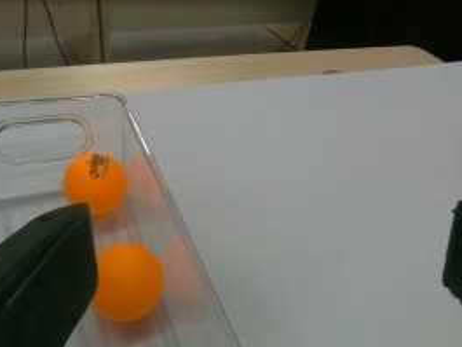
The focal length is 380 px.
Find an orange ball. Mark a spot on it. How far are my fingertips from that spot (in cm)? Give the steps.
Where the fingertips would meet: at (266, 215), depth: about 11.2 cm
Orange ball: at (95, 178), depth: about 22.8 cm
Forward = object depth - fingertip depth = 22.8 - 11.2 = 11.6 cm
Right of the fingertips: about -9.2 cm
Down from the fingertips: about -1.5 cm
Straight-line distance = sqrt(forward^2 + right^2 + down^2) = sqrt(11.6^2 + (-9.2)^2 + (-1.5)^2) = 14.9 cm
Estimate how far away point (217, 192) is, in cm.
28.6
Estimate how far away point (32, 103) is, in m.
0.212
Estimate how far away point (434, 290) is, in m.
0.257
